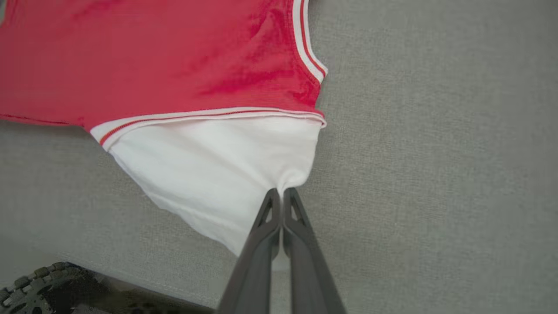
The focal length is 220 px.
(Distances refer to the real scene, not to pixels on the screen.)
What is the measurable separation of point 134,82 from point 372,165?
0.721ft

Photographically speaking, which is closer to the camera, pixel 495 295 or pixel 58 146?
pixel 495 295

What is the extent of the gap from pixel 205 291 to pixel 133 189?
109 millimetres

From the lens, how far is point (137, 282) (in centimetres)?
18.0

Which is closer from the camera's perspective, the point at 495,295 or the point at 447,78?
the point at 495,295

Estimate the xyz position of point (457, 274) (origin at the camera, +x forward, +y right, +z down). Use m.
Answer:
(0.158, 0.137, 0.091)

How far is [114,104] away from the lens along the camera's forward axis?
18.1cm

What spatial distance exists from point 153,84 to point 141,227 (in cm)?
12.5

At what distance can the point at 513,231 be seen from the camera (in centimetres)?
16.2

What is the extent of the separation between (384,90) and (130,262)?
27.3cm

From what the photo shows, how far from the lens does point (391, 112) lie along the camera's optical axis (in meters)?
0.193

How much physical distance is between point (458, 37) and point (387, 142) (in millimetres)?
118

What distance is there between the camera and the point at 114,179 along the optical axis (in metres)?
0.192

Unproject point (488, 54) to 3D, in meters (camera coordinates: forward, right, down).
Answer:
(0.188, 0.193, -0.092)

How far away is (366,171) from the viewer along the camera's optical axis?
18.1 centimetres

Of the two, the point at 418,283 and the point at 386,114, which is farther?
the point at 386,114

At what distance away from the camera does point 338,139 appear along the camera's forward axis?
7.42 inches

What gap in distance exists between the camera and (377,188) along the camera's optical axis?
0.177 metres

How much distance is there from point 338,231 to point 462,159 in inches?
4.86

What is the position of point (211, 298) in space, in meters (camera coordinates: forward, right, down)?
(0.171, -0.054, 0.116)

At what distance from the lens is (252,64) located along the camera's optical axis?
17.1 centimetres
